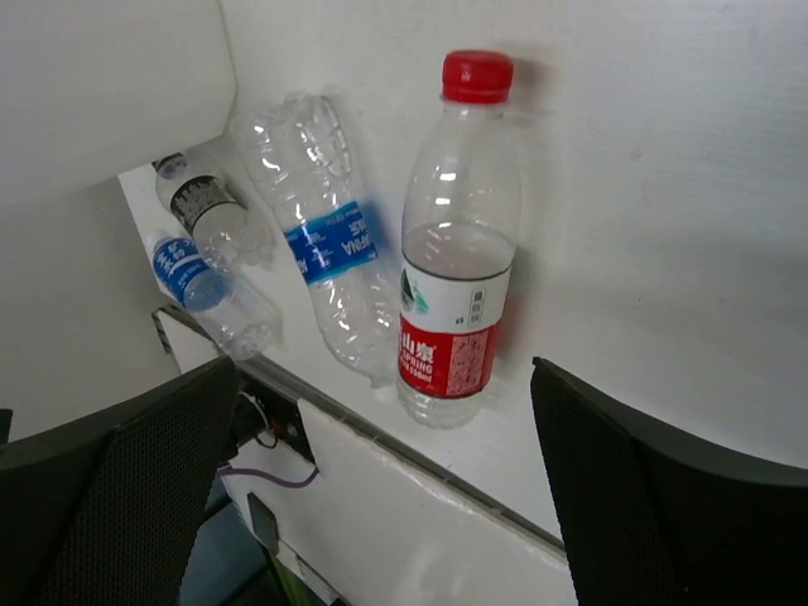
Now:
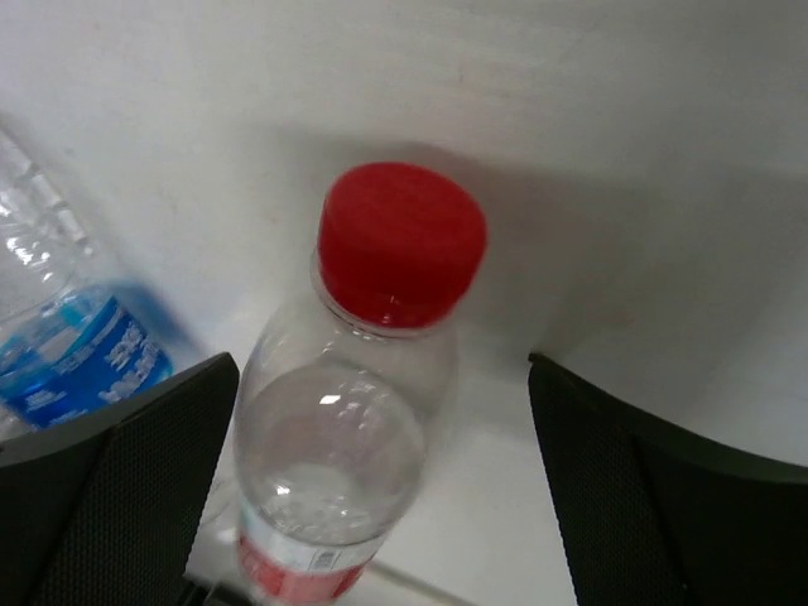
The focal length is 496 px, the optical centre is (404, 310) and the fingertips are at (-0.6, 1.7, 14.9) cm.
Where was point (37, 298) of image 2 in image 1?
[319, 209]
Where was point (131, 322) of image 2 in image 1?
[362, 218]
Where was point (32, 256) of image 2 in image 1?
[322, 182]
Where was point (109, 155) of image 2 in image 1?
[380, 109]
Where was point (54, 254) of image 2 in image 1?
[332, 182]
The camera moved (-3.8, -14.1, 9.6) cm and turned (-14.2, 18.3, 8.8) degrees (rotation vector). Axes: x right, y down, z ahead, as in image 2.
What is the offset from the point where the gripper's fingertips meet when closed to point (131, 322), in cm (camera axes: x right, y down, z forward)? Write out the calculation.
Same point in image 1: (362, 218)
Lens distortion: small
With the camera's turn undone = (362, 218) rotated by (14.2, -18.3, -8.8) degrees = (153, 88)
Parallax in y = 88 - 322 = -234 px
Pixels from centre = 88 - 310 = -222 px
Depth = (focal length * move down - pixels from centre * move ahead) / parallax = (496 * (-14.1) - (-222) * 9.6) / (-234) = (-6993.6 - (-2131.2)) / (-234) = -4862.4 / (-234) = 20.8 cm
Right of the camera = (x - centre x) * depth / focal length = (131 - 404) * 20.8 / 496 = -11.4 cm
Down from the camera = (y - centre y) * depth / focal length = (322 - 310) * 20.8 / 496 = 0.5 cm
Offset = (right, down, depth) - fingertips = (-11.4, 0.5, 20.8) - (-0.6, 1.7, 14.9) = (-10.8, -1.2, 5.9) cm
Between the fingers? no
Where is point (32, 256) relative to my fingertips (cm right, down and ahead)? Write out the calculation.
Same point in image 1: (322, 182)
Lens distortion: small
With the camera's turn undone = (322, 182) rotated by (14.2, -18.3, -8.8) degrees = (88, 43)
Parallax in y = 43 - 256 = -213 px
Pixels from centre = 43 - 310 = -267 px
Depth = (focal length * move down - pixels from centre * move ahead) / parallax = (496 * (-14.1) - (-267) * 9.6) / (-213) = (-6993.6 - (-2563.2)) / (-213) = -4430.4 / (-213) = 20.8 cm
Right of the camera ≈ -15.8 cm
Down from the camera ≈ -2.3 cm
Offset = (right, down, depth) - fingertips = (-15.8, -2.3, 20.8) - (-0.6, 1.7, 14.9) = (-15.2, -4.0, 5.9) cm
Between the fingers? no
